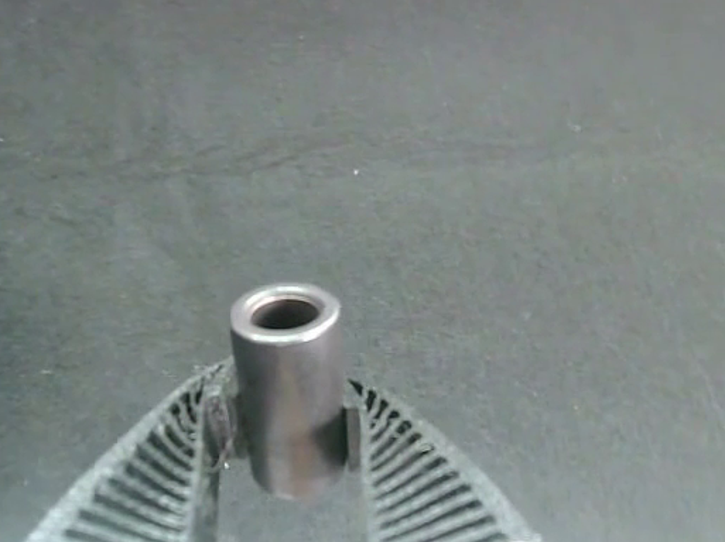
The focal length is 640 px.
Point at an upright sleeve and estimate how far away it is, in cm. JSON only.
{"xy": [286, 369], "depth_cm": 11.1}
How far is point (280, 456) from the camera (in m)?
0.120
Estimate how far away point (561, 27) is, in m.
0.360
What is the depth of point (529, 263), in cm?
29.0
